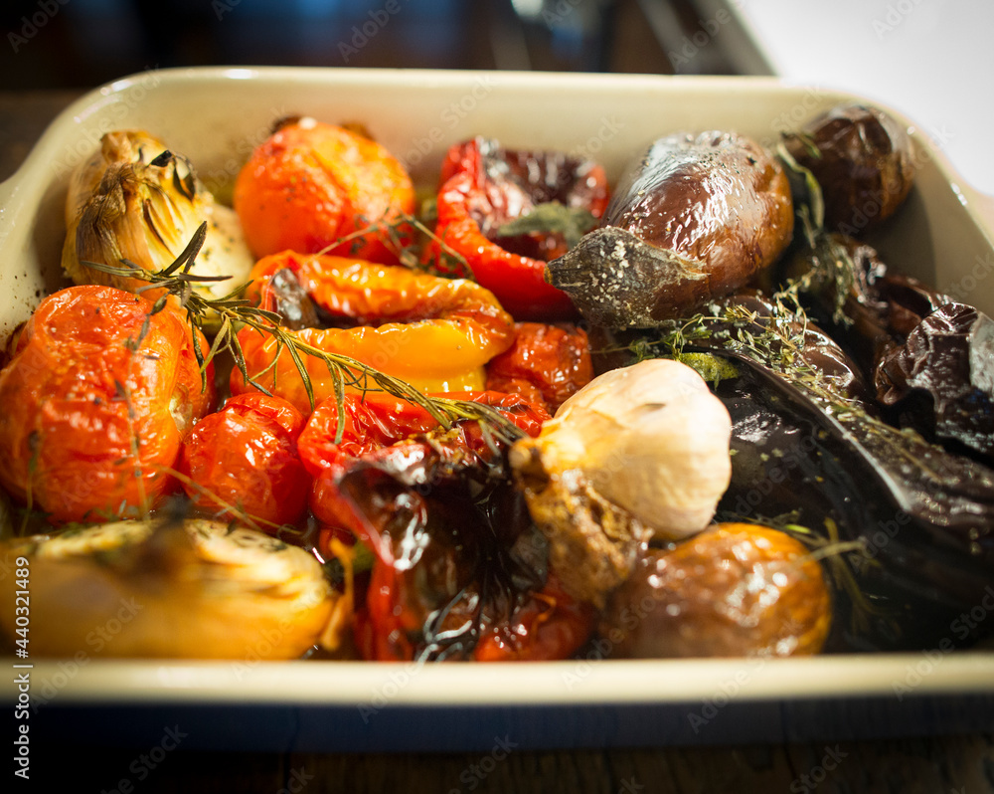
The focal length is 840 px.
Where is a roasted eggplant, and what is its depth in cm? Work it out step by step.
Position in the image: (679, 232)
Opposite edges: (574, 301), (778, 164)
Size in pixels = sqrt((778 - 574)^2 + (301 - 164)^2) = 246 px
Physical size ≈ 6.8 cm
Depth = focal length * physical size / size in pixels = 840 * 6.8 / 246 = 23.2 cm
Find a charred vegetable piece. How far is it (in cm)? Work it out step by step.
Position in the image: (453, 561)
Opposite edges: (358, 462), (545, 657)
Size in pixels = sqrt((545 - 358)^2 + (657 - 462)^2) = 270 px
Physical size ≈ 6.5 cm
Depth = focal length * physical size / size in pixels = 840 * 6.5 / 270 = 20.2 cm
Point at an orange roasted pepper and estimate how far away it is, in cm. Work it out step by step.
Position in the image: (394, 334)
Opposite edges: (239, 334), (513, 328)
Size in pixels = sqrt((513 - 239)^2 + (334 - 328)^2) = 274 px
Physical size ≈ 8.2 cm
Depth = focal length * physical size / size in pixels = 840 * 8.2 / 274 = 25.1 cm
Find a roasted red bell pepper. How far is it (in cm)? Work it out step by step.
Position in the image: (508, 199)
Opposite edges: (486, 139), (552, 318)
Size in pixels = sqrt((552 - 486)^2 + (318 - 139)^2) = 191 px
Physical size ≈ 6.4 cm
Depth = focal length * physical size / size in pixels = 840 * 6.4 / 191 = 28.1 cm
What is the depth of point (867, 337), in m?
0.25
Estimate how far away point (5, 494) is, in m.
0.21
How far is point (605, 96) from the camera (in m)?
0.30
